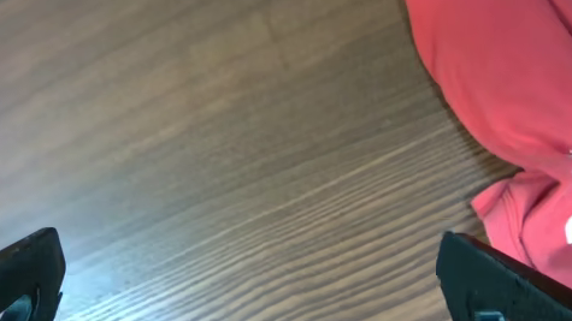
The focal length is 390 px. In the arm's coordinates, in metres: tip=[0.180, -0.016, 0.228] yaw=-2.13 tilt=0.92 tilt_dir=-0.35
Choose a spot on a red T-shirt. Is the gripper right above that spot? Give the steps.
Red T-shirt: pixel (531, 42)
Where the gripper would land: (343, 283)
Gap right in the image ≈ 0.174 m
Gap up in the image ≈ 0.181 m
Image right, in the arm's axes = (cos(yaw), sin(yaw)) = (cos(-2.13), sin(-2.13)) = (-0.531, -0.848)
Image up, in the arm's axes = (-sin(yaw), cos(yaw)) = (0.848, -0.531)
Move = gap right × image right + gap up × image up = 0.174 × (-0.531, -0.848) + 0.181 × (0.848, -0.531) = (0.061, -0.244) m
Goal = tip + move = (0.180, -0.016) + (0.061, -0.244) = (0.241, -0.260) m
Distance to move = √(0.061² + (-0.244)²) = 0.252 m
Lined up (within 0.02 m)? 0.252 ≥ 0.02, so no
